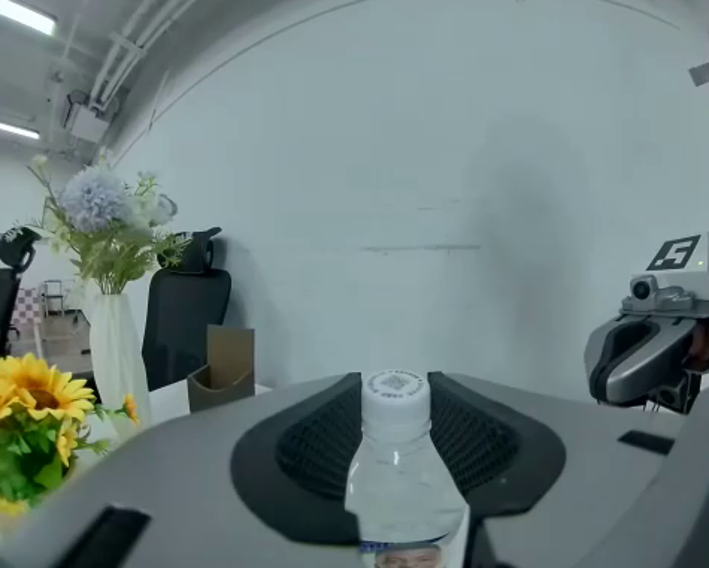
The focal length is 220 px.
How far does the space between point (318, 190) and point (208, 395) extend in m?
0.559

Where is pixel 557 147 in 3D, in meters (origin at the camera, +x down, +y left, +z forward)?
(-0.330, -0.482, 0.352)

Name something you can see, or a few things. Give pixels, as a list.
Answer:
- water bottle (400,474)

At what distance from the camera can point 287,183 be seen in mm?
680

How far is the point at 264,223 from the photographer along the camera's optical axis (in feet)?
2.373

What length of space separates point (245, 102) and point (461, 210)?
1.019 meters

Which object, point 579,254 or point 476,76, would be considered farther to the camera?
point 476,76

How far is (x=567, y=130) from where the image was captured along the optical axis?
1.092 feet

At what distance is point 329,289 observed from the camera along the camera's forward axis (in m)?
0.629

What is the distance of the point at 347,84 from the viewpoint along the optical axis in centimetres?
58.1

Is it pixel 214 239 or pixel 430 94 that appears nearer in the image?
pixel 430 94

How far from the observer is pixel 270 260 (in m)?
0.716

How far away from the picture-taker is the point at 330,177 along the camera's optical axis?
612 mm

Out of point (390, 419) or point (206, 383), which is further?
point (206, 383)

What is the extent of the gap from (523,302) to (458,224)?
23.5 centimetres

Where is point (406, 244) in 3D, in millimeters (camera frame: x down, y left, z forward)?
(-96, -126, 530)

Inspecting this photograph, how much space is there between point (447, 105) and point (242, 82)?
99.0cm

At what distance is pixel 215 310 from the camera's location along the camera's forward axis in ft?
2.126
